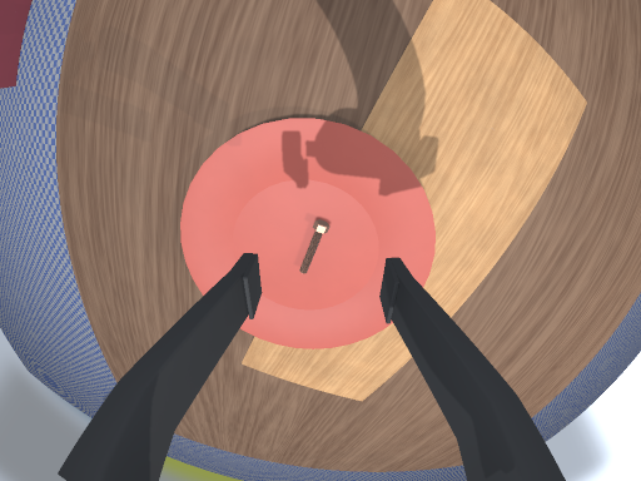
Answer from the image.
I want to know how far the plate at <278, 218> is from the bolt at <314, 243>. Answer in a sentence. The 3D distance between the plate at <278, 218> and the bolt at <314, 243> comes to 1.6 inches.
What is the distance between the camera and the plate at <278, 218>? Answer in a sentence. The plate at <278, 218> has a depth from the camera of 9.8 inches.
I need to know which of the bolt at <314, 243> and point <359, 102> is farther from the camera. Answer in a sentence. When the bolt at <314, 243> and point <359, 102> are compared by camera distance, the farther is the bolt at <314, 243>.
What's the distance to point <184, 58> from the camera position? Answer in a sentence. Point <184, 58> has a depth from the camera of 7.3 inches.
